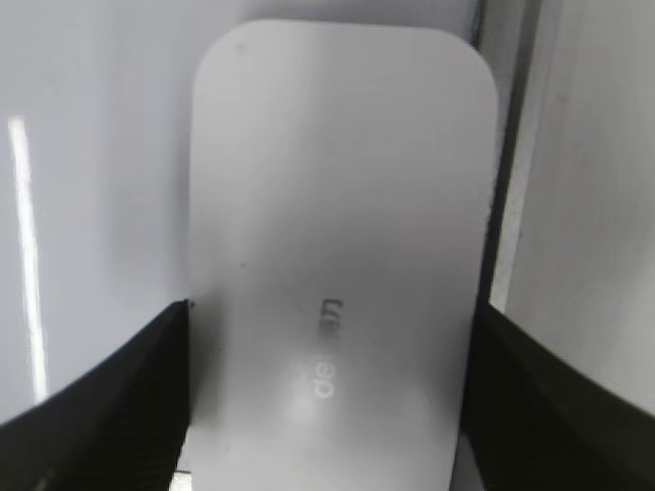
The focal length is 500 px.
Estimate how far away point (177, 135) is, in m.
0.135
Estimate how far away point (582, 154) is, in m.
0.135
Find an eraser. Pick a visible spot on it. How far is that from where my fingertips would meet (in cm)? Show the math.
Where the fingertips would meet: pixel (325, 332), depth: about 12.1 cm
Eraser: pixel (338, 205), depth: about 10.3 cm
Ahead = object depth - fingertip depth = 10.3 - 12.1 = -1.8 cm
Right of the fingertips: about 0.3 cm
Down from the fingertips: about -3.0 cm
Total distance = sqrt(ahead^2 + right^2 + down^2) = sqrt((-1.8)^2 + 0.3^2 + (-3.0)^2) = 3.5 cm
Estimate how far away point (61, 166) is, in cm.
13.9
